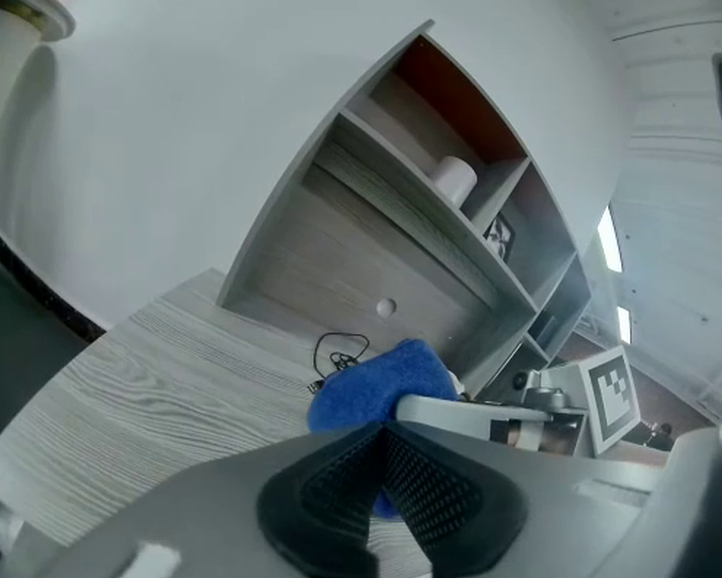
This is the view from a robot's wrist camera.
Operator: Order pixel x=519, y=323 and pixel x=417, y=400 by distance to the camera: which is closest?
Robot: pixel x=417, y=400
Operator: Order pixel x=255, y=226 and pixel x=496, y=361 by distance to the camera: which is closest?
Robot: pixel x=255, y=226
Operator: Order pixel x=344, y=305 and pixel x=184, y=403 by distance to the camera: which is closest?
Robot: pixel x=184, y=403
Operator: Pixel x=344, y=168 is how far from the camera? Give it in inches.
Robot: 16.1
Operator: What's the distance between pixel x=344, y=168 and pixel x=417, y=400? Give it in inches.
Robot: 16.6
